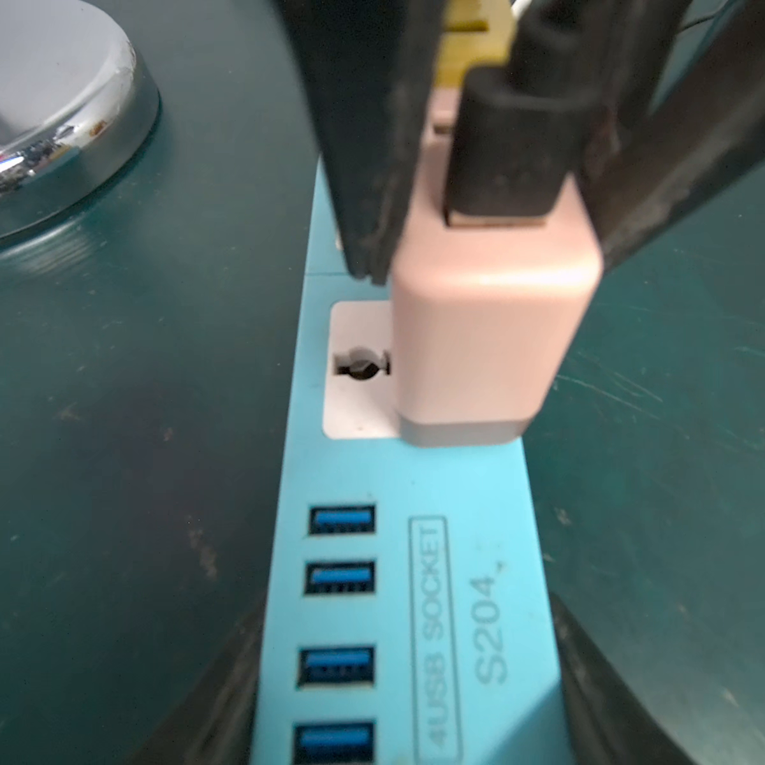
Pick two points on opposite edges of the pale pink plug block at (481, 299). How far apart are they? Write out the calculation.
True span ≈ 2.8 cm
Endpoints: (391, 277), (579, 323)
Span in pixels = √((579 − 391)² + (323 − 277)²) = 194 px
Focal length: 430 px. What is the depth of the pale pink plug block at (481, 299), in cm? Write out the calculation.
Depth = focal length × true span ÷ span in pixels = 430 × 2.8 ÷ 194 = 6.2 cm
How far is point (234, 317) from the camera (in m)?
0.135
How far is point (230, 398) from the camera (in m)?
0.121
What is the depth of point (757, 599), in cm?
9.6
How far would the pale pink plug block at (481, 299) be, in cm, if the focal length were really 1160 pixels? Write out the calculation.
Depth = focal length × true span ÷ span in pixels = 1160 × 2.8 ÷ 194 = 16.7 cm
